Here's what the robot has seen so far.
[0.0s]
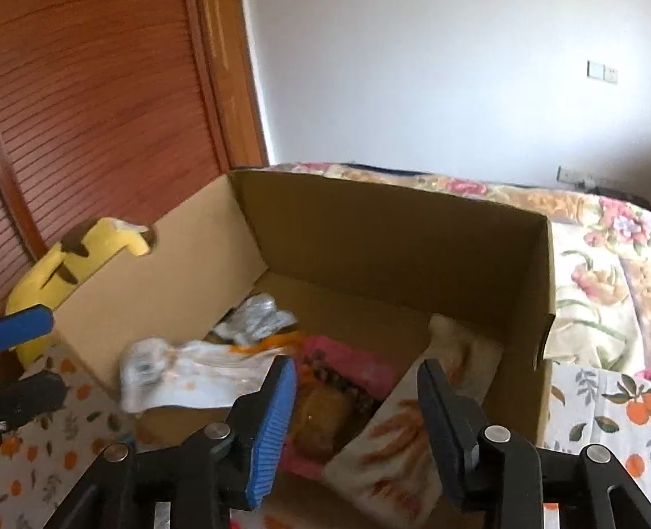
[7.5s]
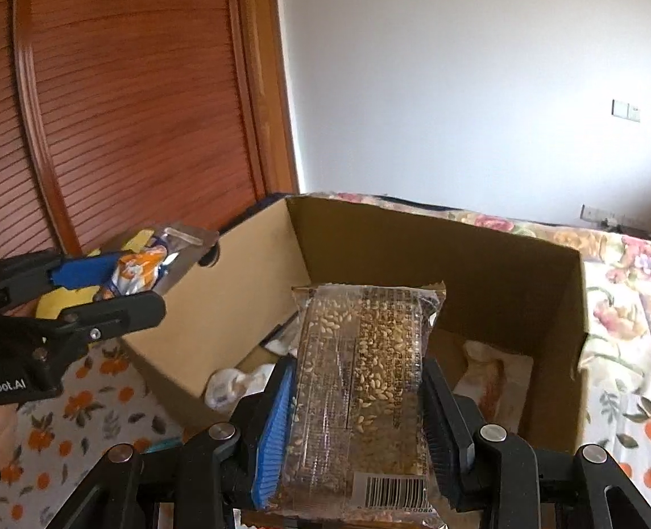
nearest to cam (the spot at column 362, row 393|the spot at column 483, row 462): the spot at column 483, row 462
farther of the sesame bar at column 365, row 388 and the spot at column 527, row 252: the spot at column 527, row 252
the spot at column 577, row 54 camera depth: 1127 millimetres
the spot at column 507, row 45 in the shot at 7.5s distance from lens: 1301 millimetres
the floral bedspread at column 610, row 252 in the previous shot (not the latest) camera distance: 717 millimetres
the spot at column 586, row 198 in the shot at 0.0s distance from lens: 871 millimetres
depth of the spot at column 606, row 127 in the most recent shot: 1222 millimetres
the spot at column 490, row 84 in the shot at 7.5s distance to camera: 1454 millimetres
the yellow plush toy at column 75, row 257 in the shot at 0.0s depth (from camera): 565 millimetres
